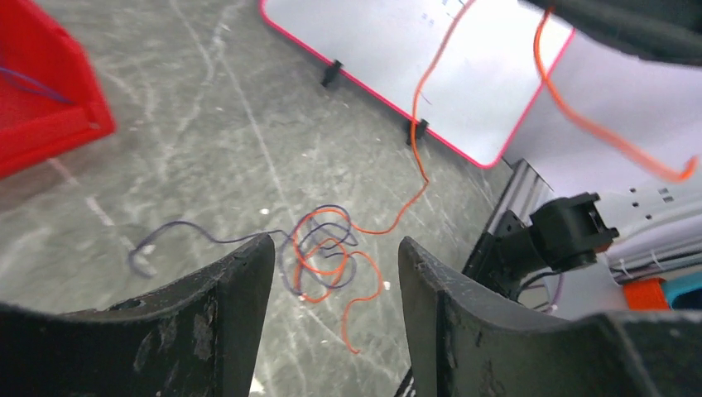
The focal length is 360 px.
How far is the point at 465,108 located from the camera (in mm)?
542

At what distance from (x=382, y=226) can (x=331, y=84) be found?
8.91 inches

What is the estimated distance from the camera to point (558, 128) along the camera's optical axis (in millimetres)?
679

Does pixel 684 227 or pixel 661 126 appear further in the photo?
pixel 684 227

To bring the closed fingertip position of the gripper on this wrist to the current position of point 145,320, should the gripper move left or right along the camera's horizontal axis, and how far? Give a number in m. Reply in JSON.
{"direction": "left", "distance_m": 0.029}

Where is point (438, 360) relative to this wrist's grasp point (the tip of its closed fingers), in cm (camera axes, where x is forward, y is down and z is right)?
(-6.5, 2.1, 2.7)

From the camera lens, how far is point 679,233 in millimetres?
645

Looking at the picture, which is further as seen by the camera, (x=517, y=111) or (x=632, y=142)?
(x=632, y=142)

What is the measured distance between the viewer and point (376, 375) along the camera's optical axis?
1.146 feet

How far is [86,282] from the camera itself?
0.859 feet

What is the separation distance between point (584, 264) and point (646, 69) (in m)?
0.376

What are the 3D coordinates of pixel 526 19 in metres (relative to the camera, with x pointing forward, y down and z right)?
(0.544, -0.279, 0.270)

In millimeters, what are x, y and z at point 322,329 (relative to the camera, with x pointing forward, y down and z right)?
(343, 124, -27)

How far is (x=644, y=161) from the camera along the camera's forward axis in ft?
2.074

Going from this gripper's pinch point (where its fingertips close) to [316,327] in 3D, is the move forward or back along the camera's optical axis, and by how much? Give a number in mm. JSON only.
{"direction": "forward", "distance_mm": 191}

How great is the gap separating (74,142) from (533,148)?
741mm

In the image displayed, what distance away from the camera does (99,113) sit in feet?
0.928

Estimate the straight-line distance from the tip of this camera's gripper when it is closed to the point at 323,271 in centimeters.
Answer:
23.1

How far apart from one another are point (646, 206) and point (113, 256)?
538mm

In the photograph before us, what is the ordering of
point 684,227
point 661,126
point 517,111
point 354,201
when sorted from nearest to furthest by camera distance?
point 354,201 < point 517,111 < point 661,126 < point 684,227

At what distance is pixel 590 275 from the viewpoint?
665mm

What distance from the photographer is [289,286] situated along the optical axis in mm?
345

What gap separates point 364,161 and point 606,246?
1.015 ft

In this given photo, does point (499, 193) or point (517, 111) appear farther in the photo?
point (499, 193)

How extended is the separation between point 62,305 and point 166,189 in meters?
0.119

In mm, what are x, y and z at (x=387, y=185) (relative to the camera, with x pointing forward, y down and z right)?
(484, -20, 50)

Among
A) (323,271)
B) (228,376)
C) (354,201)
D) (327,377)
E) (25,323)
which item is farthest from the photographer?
(354,201)
